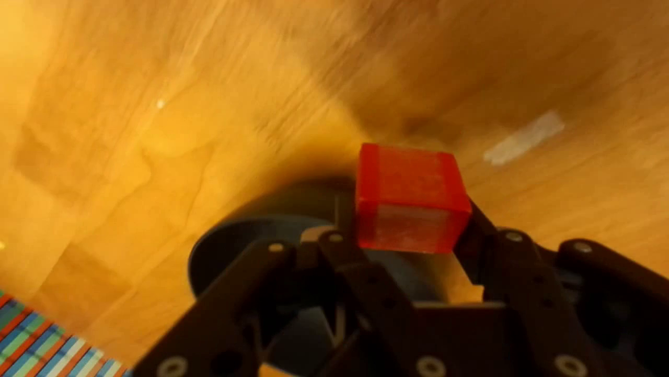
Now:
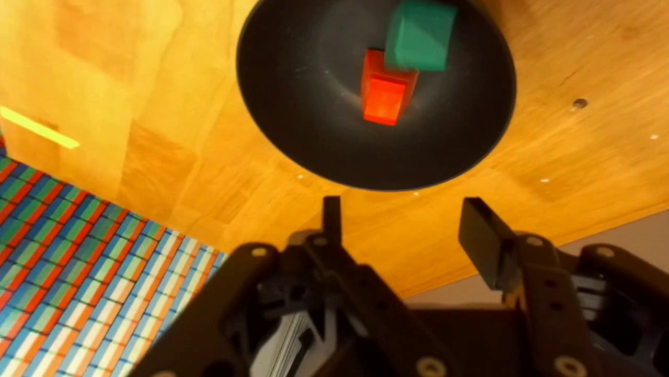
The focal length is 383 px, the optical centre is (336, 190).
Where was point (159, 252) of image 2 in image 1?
[62, 355]
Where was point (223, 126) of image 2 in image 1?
[167, 269]
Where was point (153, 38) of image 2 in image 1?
[115, 186]
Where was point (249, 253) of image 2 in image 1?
on the gripper
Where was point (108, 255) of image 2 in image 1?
[2, 351]
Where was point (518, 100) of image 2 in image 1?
hidden
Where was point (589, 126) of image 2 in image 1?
hidden
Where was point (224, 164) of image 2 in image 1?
[159, 299]
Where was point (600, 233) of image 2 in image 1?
out of view
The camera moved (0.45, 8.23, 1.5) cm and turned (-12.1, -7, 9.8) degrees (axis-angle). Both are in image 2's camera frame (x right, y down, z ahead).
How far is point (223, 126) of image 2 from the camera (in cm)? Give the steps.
Same point in image 1: (167, 269)
Lens distortion: small
Corrected for the turn = (167, 269) rotated by (12.1, 7, -9.8) degrees = (232, 207)
Disparity in y = 207 − 126 = 81 px
Pixels from centre = 207 − 190 = 17 px
Depth = (focal length × move down − pixels from centre × move ahead) / disparity = (383 × 8.23 − 17 × 1.5) / 81 = (3152.09 − 25.5) / 81 = 3126.59 / 81 = 38.6 cm
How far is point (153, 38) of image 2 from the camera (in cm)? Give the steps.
Same point in image 1: (115, 186)
Lens distortion: small
Corrected for the turn = (115, 186) rotated by (12.1, 7, -9.8) degrees = (167, 139)
Disparity in y = 139 − 38 = 101 px
Pixels from centre = 139 − 190 = -51 px
Depth = (focal length × move down − pixels from centre × move ahead) / disparity = (383 × 8.23 − (-51) × 1.5) / 101 = (3152.09 − (-76.5)) / 101 = 3228.59 / 101 = 32.0 cm
